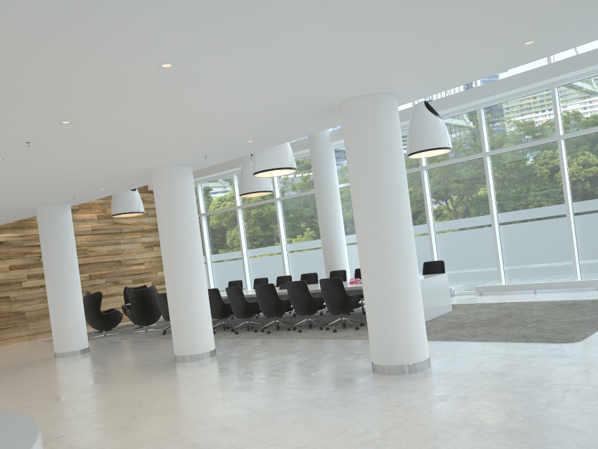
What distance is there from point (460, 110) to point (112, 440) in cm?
1063

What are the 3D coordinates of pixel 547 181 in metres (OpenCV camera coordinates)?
(5.29, -0.92, 11.68)

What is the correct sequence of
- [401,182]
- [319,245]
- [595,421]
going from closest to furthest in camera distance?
[595,421] → [401,182] → [319,245]

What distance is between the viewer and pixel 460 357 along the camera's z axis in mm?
6405

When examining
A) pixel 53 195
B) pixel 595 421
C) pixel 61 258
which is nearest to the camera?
pixel 595 421

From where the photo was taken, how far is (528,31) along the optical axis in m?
4.77

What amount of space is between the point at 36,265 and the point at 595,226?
14.3m

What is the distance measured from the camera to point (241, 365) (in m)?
7.63

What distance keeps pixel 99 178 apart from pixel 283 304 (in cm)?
400

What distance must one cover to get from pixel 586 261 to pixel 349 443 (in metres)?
9.12

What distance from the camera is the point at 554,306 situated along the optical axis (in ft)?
30.3

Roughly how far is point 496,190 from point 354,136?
7.36 meters

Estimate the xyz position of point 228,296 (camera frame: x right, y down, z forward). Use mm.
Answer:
(-1430, 1475, 11053)

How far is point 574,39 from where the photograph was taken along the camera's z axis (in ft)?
16.9

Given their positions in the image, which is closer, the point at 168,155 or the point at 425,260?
the point at 168,155

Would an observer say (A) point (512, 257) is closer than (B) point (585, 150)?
No

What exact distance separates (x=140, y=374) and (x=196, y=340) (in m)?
1.00

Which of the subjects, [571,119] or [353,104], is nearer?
[353,104]

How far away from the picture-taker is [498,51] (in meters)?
5.22

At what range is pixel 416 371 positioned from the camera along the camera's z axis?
5927 mm

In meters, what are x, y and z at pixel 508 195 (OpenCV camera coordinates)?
(4.68, -0.63, 12.24)

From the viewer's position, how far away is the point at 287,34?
13.7 ft

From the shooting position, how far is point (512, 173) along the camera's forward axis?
1217 centimetres
